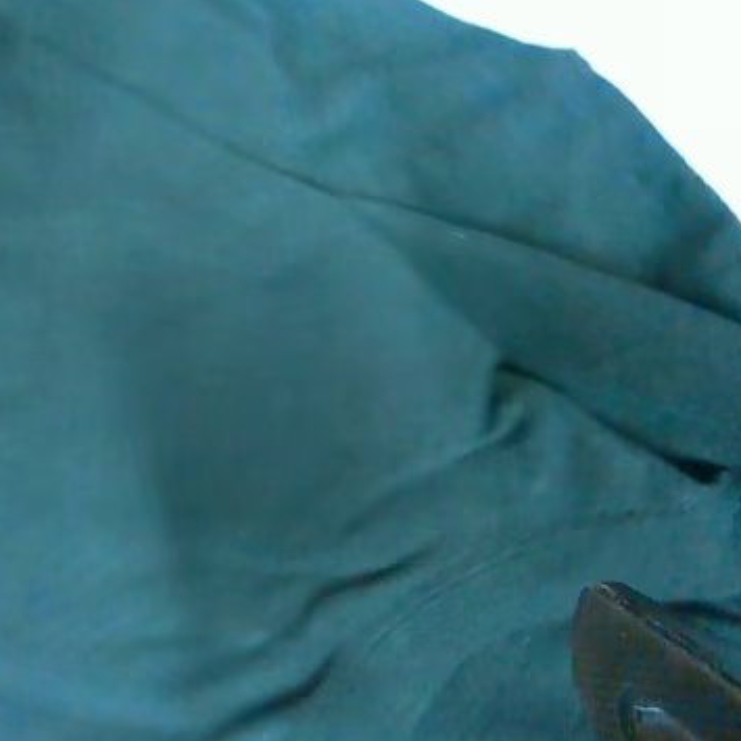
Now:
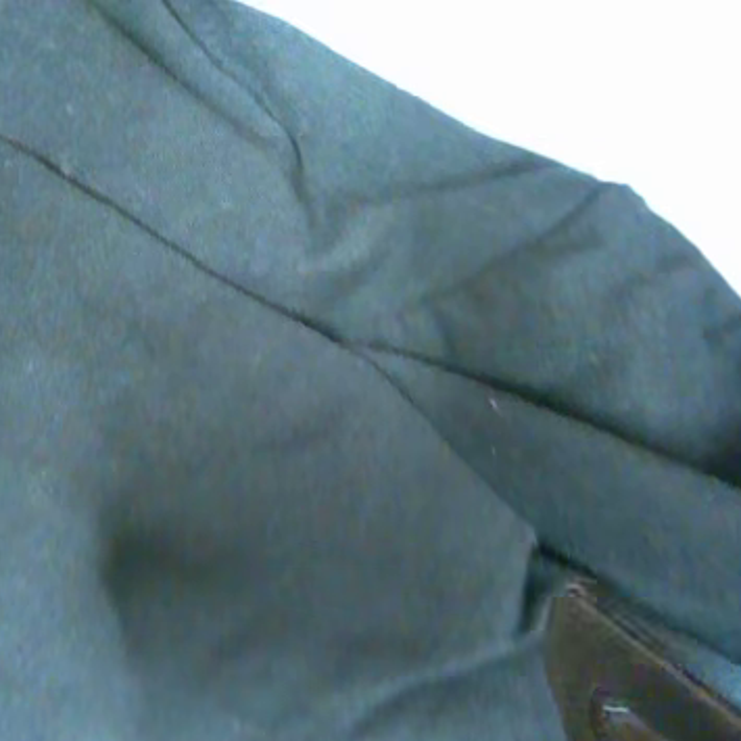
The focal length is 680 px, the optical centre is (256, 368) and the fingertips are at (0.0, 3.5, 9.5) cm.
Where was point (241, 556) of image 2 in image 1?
[246, 379]
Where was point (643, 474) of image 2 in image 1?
[586, 290]
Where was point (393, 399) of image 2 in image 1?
[373, 238]
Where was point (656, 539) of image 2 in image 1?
[598, 345]
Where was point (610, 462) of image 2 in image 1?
[562, 282]
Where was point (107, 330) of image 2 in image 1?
[121, 191]
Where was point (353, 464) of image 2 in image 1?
[342, 296]
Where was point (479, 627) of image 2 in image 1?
[451, 430]
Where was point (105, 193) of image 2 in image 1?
[116, 74]
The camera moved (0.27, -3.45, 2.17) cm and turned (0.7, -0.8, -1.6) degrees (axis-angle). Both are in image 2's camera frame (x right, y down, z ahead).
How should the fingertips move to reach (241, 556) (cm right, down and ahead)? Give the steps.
Same point in image 1: (246, 379)
Lens distortion: small
Corrected for the turn = (246, 379) rotated by (-0.7, 0.8, 1.6) degrees = (255, 387)
Shift in y = 387 - 556 = -169 px
Pixels from centre = 387 - 368 = 19 px
Depth = (focal length · move down - pixels from centre · move ahead) / shift = (680 · (-3.45) - 19 · 2.17) / (-169) = (-2346 - 41.23) / (-169) = -2387.23 / (-169) = 14.1 cm
Right of the camera = (x - centre x) · depth / focal length = (241 - 256) · 14.1 / 680 = -0.3 cm
Down from the camera = (y - centre y) · depth / focal length = (556 - 368) · 14.1 / 680 = 3.9 cm
From the fingertips = (right, down, depth) - fingertips = (-0.3, 3.9, 14.1) - (0.0, 3.5, 9.5) = (-0.3, 0.4, 4.6) cm
Would closing now pinch that exact spot? no
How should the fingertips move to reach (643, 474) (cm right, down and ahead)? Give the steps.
Same point in image 1: (586, 290)
Lens distortion: small
Corrected for the turn = (586, 290) rotated by (-0.7, 0.8, 1.6) degrees = (599, 307)
Shift in y = 307 - 474 = -167 px
Pixels from centre = 307 - 368 = -61 px
Depth = (focal length · move down - pixels from centre · move ahead) / shift = (680 · (-3.45) - (-61) · 2.17) / (-167) = (-2346 - (-132.37)) / (-167) = -2213.63 / (-167) = 13.3 cm
Right of the camera = (x - centre x) · depth / focal length = (643 - 256) · 13.3 / 680 = 7.6 cm
Down from the camera = (y - centre y) · depth / focal length = (474 - 368) · 13.3 / 680 = 2.1 cm
From the fingertips = (right, down, depth) - fingertips = (7.6, 2.1, 13.3) - (0.0, 3.5, 9.5) = (7.6, -1.4, 3.8) cm
Would closing now pinch that exact spot? no
